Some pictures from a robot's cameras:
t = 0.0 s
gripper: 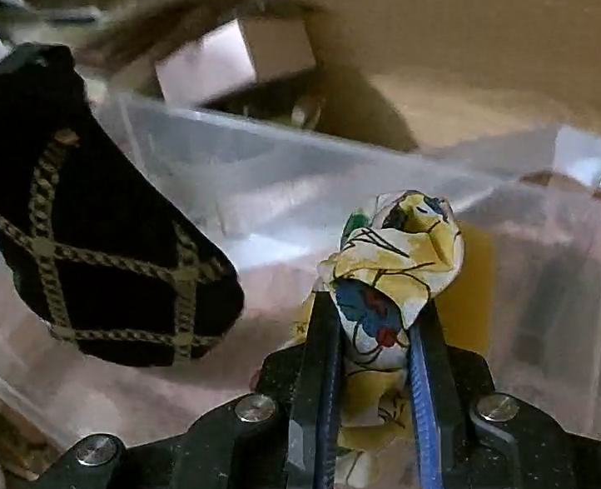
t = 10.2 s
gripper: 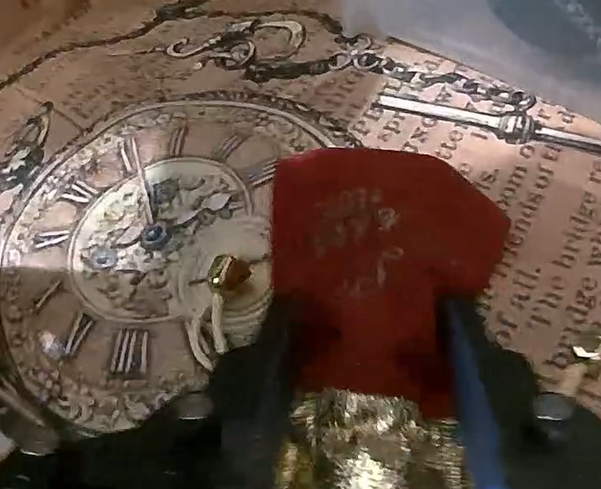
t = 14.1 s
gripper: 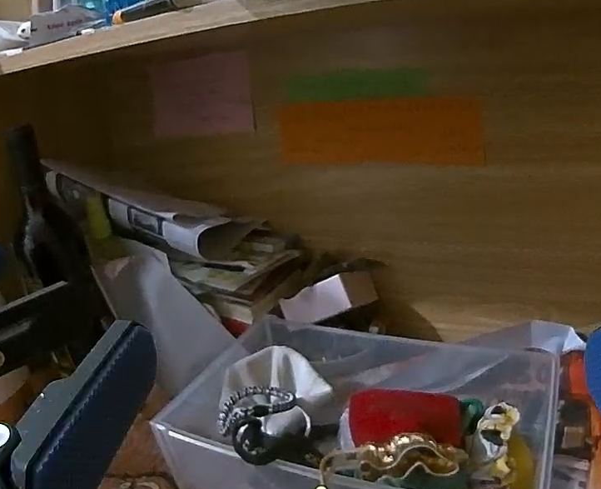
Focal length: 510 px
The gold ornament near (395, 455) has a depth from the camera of 11.1 in.
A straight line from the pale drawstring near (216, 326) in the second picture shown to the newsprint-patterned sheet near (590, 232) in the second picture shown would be 4.4 in long.
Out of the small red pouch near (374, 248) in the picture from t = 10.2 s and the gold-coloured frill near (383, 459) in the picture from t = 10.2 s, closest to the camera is the gold-coloured frill.
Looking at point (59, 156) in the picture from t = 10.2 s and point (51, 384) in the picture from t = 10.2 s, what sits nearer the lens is point (51, 384) in the picture from t = 10.2 s.
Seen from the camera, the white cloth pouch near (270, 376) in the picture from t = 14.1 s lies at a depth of 16.4 in.
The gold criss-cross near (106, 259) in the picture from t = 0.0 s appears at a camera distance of 6.4 in.
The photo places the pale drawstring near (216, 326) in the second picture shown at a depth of 5.3 in.
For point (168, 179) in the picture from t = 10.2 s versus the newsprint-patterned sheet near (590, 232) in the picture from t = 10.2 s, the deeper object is point (168, 179) in the picture from t = 10.2 s.
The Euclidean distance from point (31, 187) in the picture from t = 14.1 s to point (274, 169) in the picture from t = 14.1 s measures 10.0 in.
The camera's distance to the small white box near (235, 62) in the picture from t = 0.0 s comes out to 10.5 in.
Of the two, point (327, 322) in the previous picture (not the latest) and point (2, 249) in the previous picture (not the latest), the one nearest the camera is point (327, 322) in the previous picture (not the latest).
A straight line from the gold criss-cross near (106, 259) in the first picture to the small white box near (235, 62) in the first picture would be 5.9 in long.
